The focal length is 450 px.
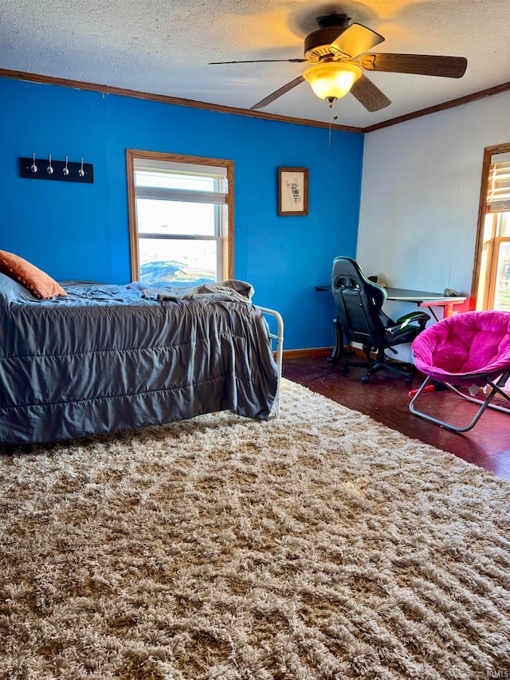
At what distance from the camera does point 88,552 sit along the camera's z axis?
1.58 m

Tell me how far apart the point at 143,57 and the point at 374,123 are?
2.57m

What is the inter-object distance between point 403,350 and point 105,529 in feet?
11.7

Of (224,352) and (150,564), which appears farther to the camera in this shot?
(224,352)

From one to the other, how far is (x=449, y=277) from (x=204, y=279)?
7.48ft

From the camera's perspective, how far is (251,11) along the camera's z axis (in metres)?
2.46

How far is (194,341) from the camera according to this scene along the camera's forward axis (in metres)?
2.60

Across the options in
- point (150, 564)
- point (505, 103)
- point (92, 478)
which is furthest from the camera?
point (505, 103)

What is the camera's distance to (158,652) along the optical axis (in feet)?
3.93

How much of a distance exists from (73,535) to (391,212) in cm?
414

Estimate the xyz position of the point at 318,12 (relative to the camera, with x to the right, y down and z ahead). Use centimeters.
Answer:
(35, -179, 245)

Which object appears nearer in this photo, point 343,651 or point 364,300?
point 343,651

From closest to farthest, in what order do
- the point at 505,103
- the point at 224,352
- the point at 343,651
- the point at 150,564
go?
the point at 343,651 < the point at 150,564 < the point at 224,352 < the point at 505,103

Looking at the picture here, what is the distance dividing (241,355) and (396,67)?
71.7 inches

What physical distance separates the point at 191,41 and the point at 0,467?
275 centimetres

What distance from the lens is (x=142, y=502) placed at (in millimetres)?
1911

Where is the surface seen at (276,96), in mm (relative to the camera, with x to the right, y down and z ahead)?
(144, -1593, 2932)

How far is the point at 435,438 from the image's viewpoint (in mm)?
2709

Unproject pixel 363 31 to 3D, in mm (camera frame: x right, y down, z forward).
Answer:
(529, -1500, 2176)

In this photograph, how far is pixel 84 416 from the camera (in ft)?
7.84

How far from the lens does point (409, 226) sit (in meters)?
4.42

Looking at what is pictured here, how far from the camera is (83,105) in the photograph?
11.9 feet
